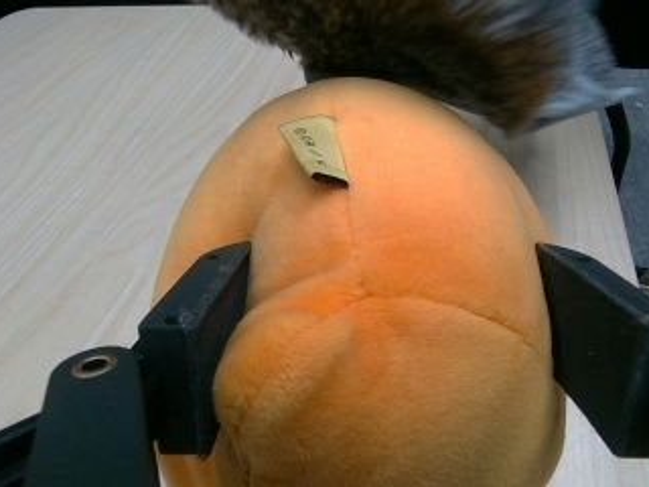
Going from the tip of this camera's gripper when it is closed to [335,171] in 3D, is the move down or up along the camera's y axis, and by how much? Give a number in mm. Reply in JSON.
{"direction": "up", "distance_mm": 21}

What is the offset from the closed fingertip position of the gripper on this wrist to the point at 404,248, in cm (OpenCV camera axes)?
(-0.3, -0.7, -3.8)

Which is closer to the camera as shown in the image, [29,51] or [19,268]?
[19,268]

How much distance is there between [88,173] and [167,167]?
0.052 m

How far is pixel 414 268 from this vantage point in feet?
0.241

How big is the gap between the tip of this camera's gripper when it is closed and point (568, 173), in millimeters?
169

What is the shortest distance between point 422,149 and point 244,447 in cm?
6.1

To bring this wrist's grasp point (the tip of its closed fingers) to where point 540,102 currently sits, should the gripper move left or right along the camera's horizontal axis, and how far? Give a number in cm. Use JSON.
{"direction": "right", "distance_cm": 5.1}

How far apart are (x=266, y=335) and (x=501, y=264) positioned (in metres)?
0.042

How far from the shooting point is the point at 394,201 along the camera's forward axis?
7.8 cm

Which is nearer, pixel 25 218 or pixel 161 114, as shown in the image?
pixel 25 218

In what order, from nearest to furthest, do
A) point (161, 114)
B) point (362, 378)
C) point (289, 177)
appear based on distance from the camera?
point (362, 378) → point (289, 177) → point (161, 114)

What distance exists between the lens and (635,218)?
100.4cm

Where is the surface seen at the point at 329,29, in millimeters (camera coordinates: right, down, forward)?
(2, -62, 128)

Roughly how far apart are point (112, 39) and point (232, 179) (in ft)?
1.388

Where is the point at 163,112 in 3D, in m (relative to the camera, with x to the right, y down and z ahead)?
(-0.116, -0.095, 0.326)

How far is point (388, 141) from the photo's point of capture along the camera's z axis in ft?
0.279

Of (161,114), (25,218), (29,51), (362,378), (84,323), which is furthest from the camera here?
(29,51)

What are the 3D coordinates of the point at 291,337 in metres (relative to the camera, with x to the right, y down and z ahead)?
(-0.005, 0.015, 0.070)

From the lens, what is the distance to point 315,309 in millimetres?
73

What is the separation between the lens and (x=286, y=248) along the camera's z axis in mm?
83

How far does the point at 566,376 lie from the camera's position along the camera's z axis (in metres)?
0.080

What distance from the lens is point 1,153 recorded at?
1.042 ft

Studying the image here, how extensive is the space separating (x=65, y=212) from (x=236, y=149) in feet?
0.684

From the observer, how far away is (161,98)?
34.0 cm

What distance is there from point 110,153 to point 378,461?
0.293m

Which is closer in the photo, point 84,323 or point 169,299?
point 169,299
